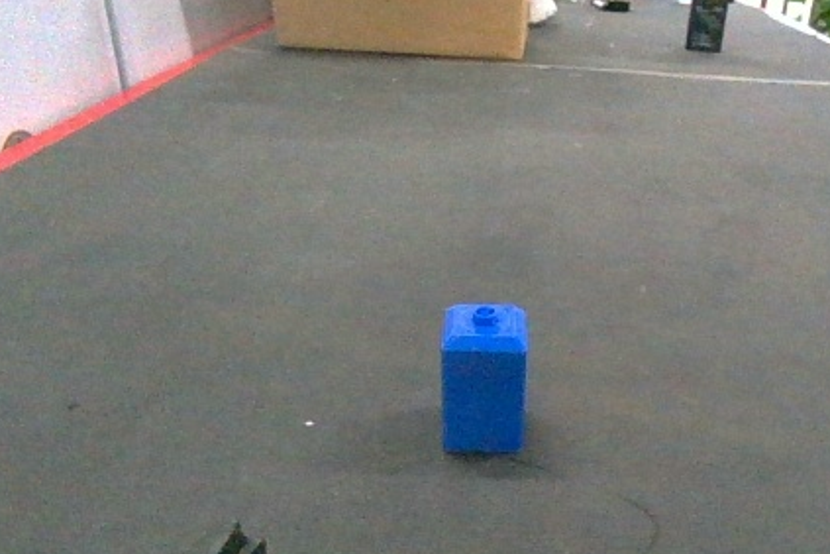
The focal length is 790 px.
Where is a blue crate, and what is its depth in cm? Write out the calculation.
Location: (483, 334)
Endpoints: (485, 305), (485, 452)
Size in pixels = 452 - 305 = 147 px
Real size ~ 8.3 cm
Depth = focal length * real size / size in pixels = 790 * 8.3 / 147 = 44.6 cm
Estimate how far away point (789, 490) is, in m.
0.44
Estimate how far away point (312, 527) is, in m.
0.40
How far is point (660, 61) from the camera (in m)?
1.54
